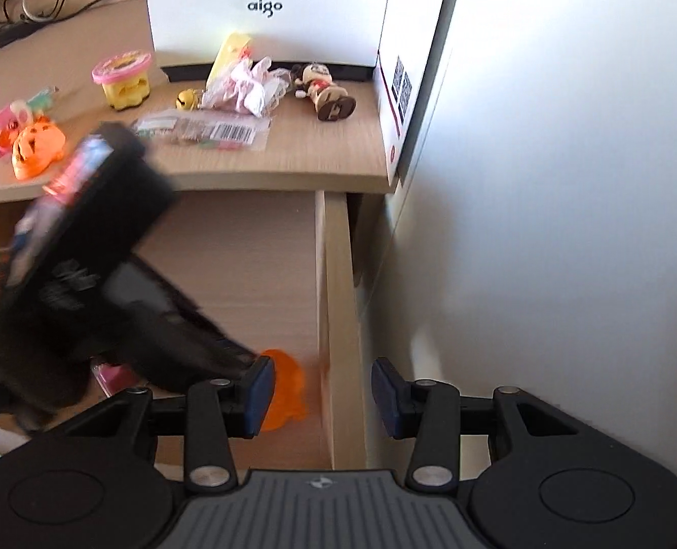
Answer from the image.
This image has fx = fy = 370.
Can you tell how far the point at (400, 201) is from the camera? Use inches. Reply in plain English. Around 10.2 inches.
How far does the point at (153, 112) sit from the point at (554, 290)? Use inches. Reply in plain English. Around 12.9 inches, point to point.
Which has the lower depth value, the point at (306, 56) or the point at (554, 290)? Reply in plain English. the point at (554, 290)
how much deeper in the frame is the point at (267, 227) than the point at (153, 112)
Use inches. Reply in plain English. I'd say 4.7 inches.
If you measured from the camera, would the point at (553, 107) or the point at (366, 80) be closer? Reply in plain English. The point at (553, 107).
